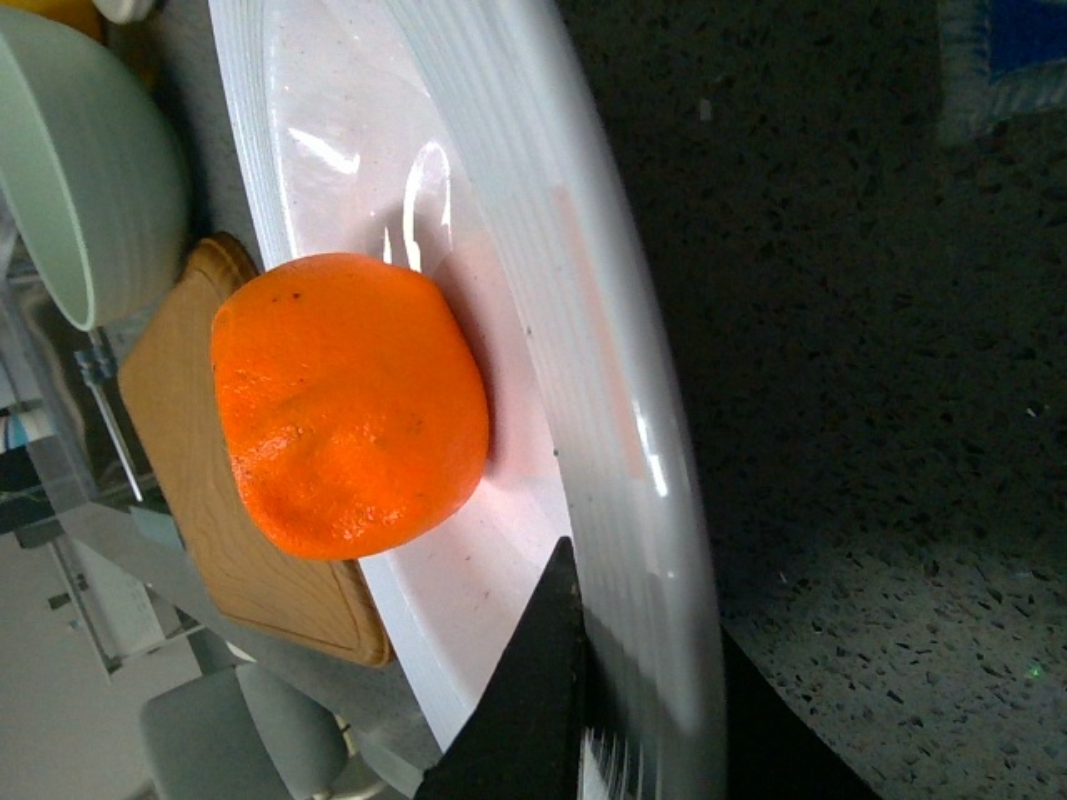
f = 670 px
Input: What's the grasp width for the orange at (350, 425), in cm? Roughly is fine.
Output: Best guess: 6 centimetres.
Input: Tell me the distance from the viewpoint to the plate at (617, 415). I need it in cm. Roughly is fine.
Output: Approximately 6 centimetres.
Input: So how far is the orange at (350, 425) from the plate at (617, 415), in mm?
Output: Best guess: 92 millimetres.
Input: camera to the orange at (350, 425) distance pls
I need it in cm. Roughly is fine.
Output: The orange at (350, 425) sits about 14 centimetres away.
